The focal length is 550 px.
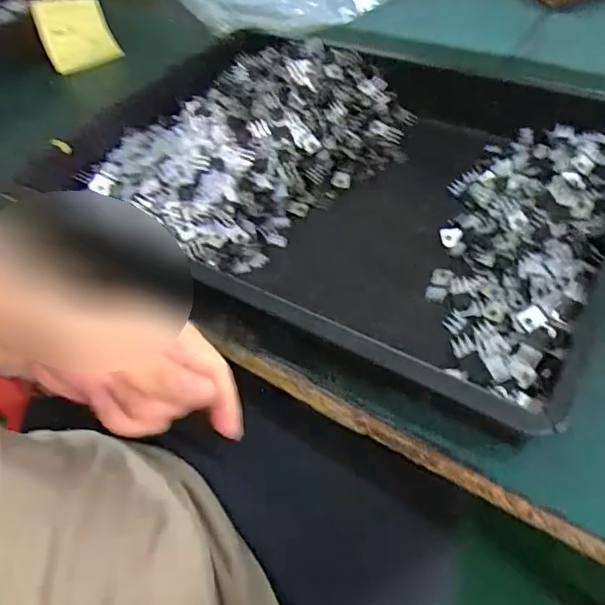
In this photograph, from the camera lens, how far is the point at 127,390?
0.37 metres

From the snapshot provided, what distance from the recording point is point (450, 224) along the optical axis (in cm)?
50.6

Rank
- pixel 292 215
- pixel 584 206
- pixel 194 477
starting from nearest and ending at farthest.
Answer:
pixel 584 206 < pixel 194 477 < pixel 292 215

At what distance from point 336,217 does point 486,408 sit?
0.29 m

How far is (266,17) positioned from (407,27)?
248mm

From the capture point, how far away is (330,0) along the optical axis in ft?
2.97

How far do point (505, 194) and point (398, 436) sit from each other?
24.6 centimetres

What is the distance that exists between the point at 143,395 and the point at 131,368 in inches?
0.77

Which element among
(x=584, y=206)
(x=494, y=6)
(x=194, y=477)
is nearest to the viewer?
(x=584, y=206)

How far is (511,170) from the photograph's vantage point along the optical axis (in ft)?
1.66

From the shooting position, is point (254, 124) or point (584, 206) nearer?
point (584, 206)

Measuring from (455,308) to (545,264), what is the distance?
82mm

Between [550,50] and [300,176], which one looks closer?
[300,176]

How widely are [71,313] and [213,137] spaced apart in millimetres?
265

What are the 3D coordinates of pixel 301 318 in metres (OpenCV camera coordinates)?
(0.001, 0.011, 0.392)

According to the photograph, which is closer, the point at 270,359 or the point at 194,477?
the point at 270,359

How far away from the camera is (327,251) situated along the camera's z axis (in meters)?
0.53

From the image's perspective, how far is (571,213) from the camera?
1.451 ft

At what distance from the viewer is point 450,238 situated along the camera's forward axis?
49.7 cm

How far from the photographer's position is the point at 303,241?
1.792ft

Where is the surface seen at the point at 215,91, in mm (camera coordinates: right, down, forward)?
(-98, -244, 640)

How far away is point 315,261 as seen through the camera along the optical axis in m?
0.53

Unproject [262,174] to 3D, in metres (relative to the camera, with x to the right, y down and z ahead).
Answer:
(-0.039, -0.128, 0.553)
